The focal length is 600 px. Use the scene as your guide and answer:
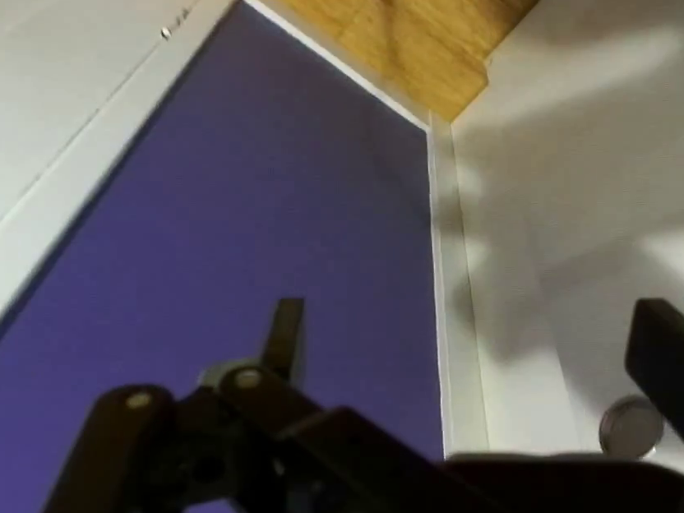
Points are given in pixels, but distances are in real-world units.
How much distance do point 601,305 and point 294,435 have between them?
623 mm

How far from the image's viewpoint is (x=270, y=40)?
109.6 centimetres

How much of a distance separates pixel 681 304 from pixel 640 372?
1.526 feet

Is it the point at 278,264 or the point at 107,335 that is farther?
the point at 278,264

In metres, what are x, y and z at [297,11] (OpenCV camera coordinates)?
(-0.090, -0.491, 1.210)

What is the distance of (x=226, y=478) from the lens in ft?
0.383

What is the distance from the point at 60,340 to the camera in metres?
0.489

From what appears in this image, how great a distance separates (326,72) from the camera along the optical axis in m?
1.154

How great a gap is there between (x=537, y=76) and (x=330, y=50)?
0.405 m

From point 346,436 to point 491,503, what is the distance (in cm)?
2.5

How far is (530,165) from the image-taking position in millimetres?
920

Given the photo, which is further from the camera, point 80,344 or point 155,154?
point 155,154

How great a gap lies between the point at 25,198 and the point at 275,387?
0.521 meters

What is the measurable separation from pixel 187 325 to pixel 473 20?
91.5 centimetres

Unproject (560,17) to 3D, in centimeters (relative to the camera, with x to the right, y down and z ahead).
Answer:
(38.6, -42.3, 106.3)

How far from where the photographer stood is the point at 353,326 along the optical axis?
71.6 cm

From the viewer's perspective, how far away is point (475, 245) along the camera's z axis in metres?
0.955

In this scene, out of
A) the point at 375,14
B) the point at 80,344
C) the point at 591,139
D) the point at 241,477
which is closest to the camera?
the point at 241,477

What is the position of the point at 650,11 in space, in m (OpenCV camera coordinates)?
(0.422, -0.336, 0.820)

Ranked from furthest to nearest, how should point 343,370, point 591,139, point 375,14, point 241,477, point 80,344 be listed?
point 375,14
point 591,139
point 343,370
point 80,344
point 241,477

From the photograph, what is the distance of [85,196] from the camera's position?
590mm

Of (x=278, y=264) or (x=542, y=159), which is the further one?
(x=542, y=159)

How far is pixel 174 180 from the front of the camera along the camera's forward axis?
69.5 cm
